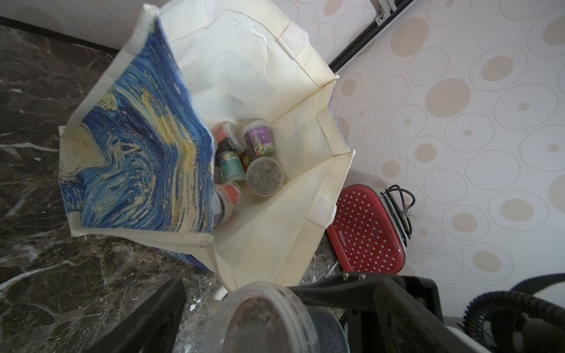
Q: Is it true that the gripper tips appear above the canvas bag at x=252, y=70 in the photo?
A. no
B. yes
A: A
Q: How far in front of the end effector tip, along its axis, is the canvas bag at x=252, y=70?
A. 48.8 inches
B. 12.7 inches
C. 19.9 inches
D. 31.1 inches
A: B
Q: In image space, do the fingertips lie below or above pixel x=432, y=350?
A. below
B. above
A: B
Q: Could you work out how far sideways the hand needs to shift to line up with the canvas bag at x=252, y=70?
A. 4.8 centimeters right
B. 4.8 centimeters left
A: B
